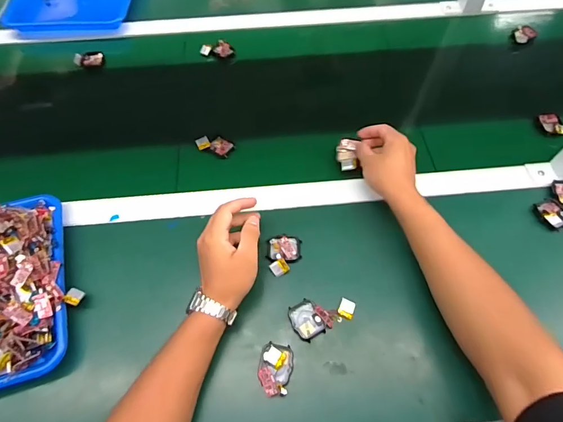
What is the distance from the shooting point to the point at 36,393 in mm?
437

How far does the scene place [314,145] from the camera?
620 mm

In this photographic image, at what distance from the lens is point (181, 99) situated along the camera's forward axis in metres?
0.73

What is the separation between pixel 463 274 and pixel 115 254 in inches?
17.69

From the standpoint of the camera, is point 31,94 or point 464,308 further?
point 31,94

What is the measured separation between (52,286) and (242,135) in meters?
0.46

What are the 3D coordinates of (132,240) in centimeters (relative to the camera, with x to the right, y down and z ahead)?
(-21.9, 4.3, 53.6)

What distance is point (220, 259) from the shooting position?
41.3 centimetres

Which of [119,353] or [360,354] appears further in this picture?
[119,353]

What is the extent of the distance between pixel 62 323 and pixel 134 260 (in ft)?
0.41

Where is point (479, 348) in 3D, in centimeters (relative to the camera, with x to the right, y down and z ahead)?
(20.6, 14.2, 38.0)

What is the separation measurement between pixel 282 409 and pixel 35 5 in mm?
909

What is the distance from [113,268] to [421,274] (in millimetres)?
415

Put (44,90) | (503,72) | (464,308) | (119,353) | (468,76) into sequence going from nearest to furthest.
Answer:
1. (464,308)
2. (119,353)
3. (503,72)
4. (468,76)
5. (44,90)

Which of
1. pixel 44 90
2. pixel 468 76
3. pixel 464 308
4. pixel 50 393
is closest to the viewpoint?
pixel 464 308

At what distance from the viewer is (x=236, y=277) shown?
415 mm

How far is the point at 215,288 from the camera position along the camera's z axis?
41.3 centimetres

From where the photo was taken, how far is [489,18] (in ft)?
2.42

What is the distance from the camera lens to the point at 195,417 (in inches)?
15.78

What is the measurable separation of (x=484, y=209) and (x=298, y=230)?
0.882 feet

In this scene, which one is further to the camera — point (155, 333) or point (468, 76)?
point (468, 76)

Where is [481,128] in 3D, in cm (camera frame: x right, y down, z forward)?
(39.5, -16.3, 72.4)

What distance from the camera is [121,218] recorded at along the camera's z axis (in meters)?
0.53
